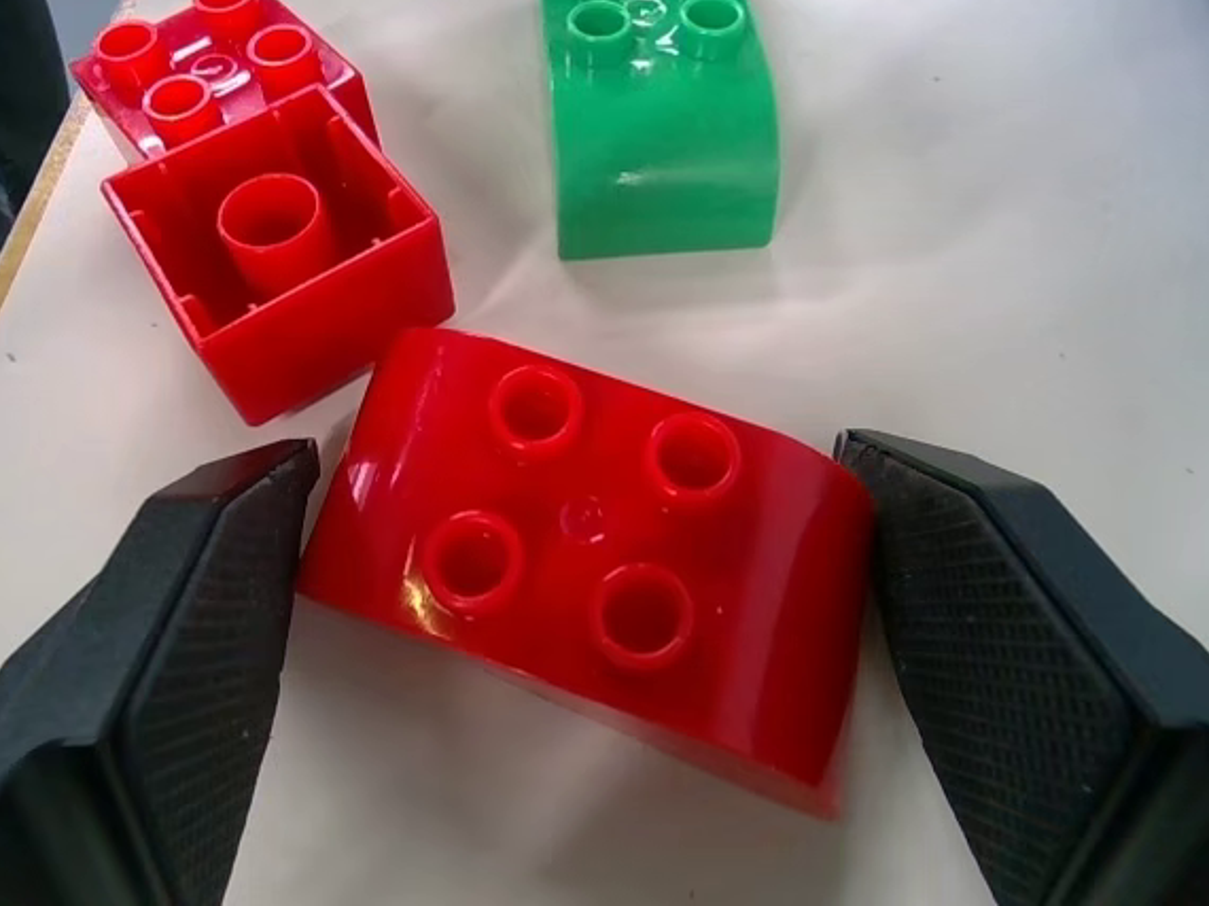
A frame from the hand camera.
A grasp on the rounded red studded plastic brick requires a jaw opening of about 3 centimetres.
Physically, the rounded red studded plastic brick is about 5 centimetres in length.
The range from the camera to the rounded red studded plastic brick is 8 centimetres.
